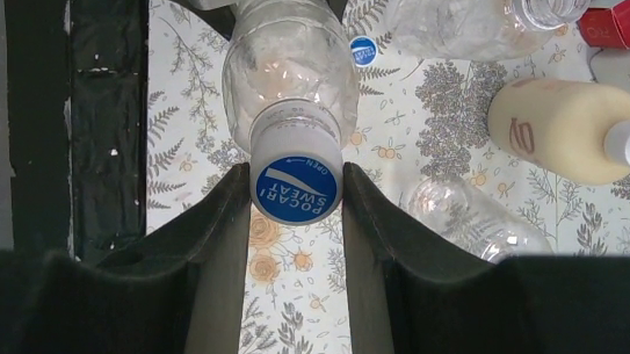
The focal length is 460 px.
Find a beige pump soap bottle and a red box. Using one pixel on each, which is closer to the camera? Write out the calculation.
Beige pump soap bottle: at (581, 130), depth ~ 32.0 cm
Red box: at (624, 16), depth ~ 38.8 cm
Depths: 32.0 < 38.8
Answer: beige pump soap bottle
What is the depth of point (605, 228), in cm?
46.5
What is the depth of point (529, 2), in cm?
23.1
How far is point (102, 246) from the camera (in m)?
0.439
